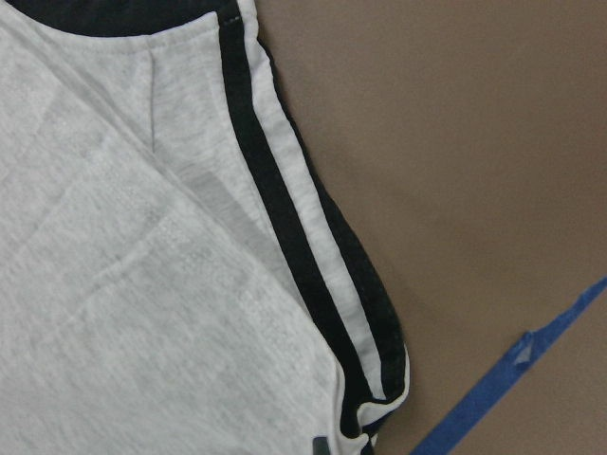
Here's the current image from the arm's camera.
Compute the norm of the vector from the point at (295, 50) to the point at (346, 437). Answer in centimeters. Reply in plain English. They're about 15.1 centimetres apart.
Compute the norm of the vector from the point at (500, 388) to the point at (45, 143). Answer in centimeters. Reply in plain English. They're about 21.1 centimetres apart.
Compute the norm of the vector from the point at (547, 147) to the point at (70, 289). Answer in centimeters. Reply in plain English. They're about 20.0 centimetres apart.
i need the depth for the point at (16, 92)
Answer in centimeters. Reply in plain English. 19.4 centimetres, roughly.
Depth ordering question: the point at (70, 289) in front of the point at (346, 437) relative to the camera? no
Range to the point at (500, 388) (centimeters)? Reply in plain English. Somewhere near 16.3 centimetres.
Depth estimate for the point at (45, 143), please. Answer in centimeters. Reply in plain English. That's 19.0 centimetres.
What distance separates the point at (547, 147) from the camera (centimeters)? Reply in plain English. Approximately 16.9 centimetres.
